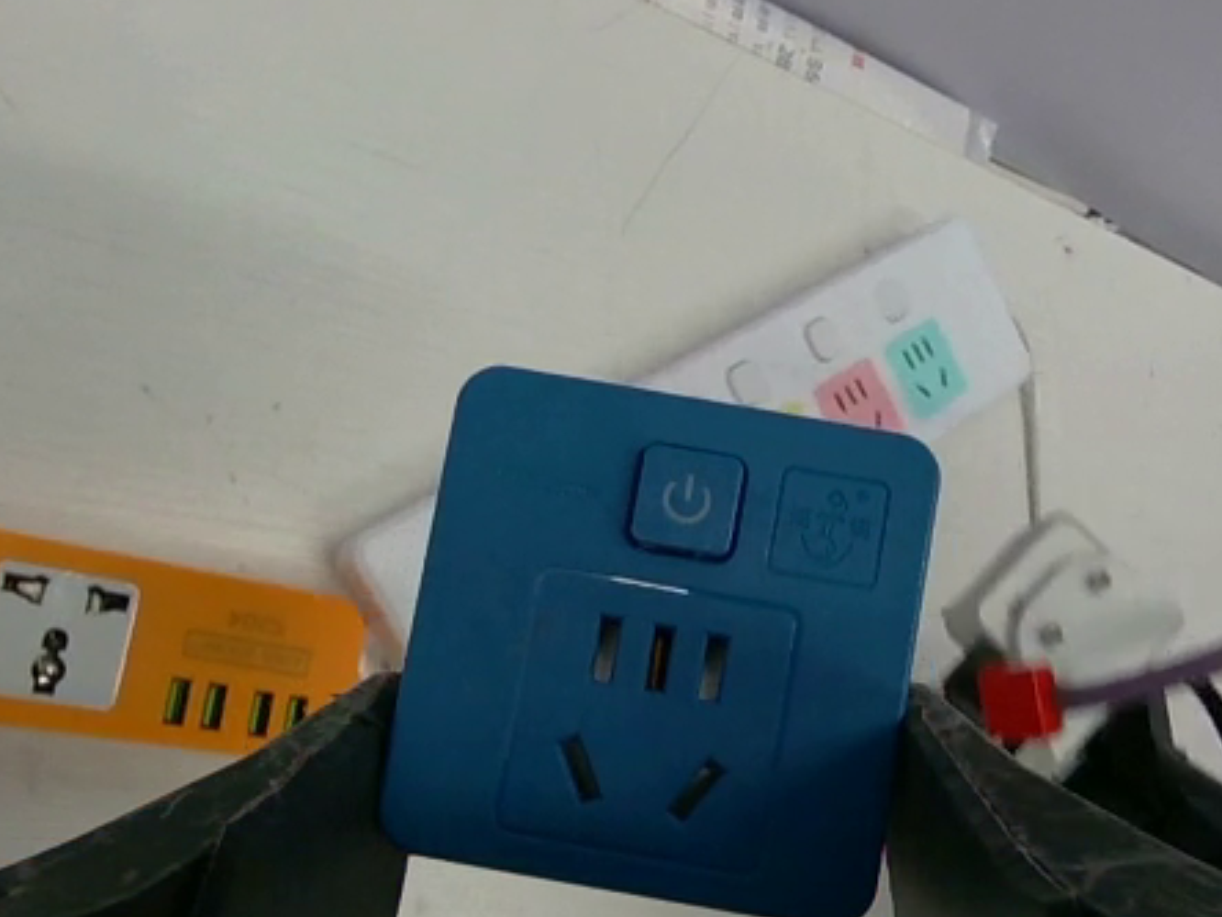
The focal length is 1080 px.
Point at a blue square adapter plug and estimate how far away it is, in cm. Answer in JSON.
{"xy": [659, 667], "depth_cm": 12.8}
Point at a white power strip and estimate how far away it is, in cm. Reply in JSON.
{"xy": [904, 345], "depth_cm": 47.3}
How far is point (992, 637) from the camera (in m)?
0.301
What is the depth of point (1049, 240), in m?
0.532
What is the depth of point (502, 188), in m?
0.387
